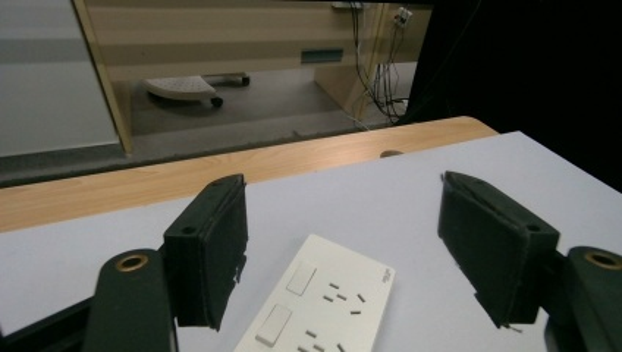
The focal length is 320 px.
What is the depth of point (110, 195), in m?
0.373
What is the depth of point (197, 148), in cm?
147.9
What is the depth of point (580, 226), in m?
0.380
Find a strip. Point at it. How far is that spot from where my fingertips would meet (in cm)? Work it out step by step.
Where the fingertips would meet: pixel (338, 197), depth ≈ 11.4 cm
Strip: pixel (323, 301), depth ≈ 24.7 cm
Ahead = object depth - fingertip depth = 24.7 - 11.4 = 13.3 cm
Right of the fingertips ≈ 0.0 cm
Down from the fingertips ≈ 9.0 cm
Distance = √(ahead² + right² + down²) = √(13.3² + 0.0² + 9.0²) = 16.1 cm
